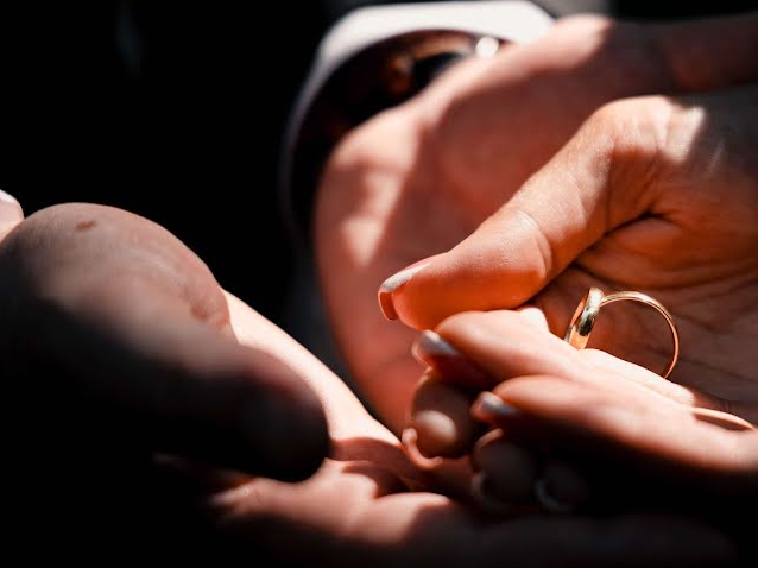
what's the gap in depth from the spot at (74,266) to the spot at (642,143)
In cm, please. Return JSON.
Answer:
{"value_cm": 5.1}
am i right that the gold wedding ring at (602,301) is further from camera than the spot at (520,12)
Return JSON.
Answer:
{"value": false}
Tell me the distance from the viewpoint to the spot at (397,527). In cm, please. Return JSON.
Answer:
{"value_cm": 16.7}
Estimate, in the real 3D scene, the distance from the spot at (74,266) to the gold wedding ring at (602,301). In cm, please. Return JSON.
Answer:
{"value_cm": 9.6}
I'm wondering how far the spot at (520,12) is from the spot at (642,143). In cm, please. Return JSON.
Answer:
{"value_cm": 9.9}
